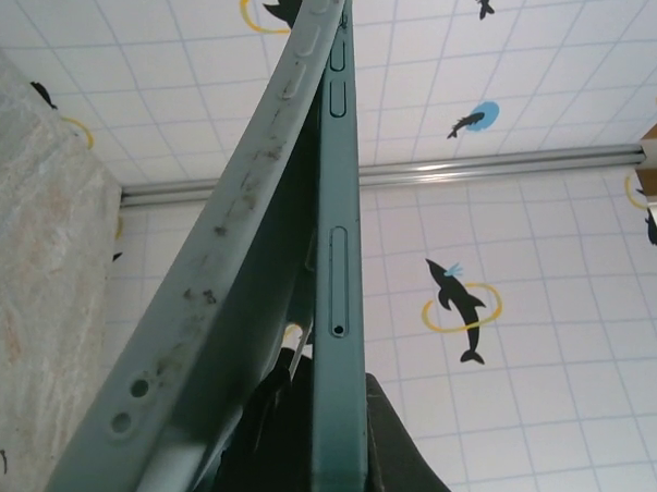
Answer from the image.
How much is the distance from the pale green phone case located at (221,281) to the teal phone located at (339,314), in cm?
~2.1 centimeters

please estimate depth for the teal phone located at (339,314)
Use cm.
~7.4 centimeters

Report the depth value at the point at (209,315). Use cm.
~6.8 centimeters

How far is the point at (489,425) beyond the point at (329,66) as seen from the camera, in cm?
~53.4 centimeters

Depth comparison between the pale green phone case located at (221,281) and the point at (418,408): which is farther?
The point at (418,408)

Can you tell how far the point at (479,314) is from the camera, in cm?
~70.4 centimeters

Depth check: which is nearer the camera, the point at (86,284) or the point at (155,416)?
The point at (155,416)

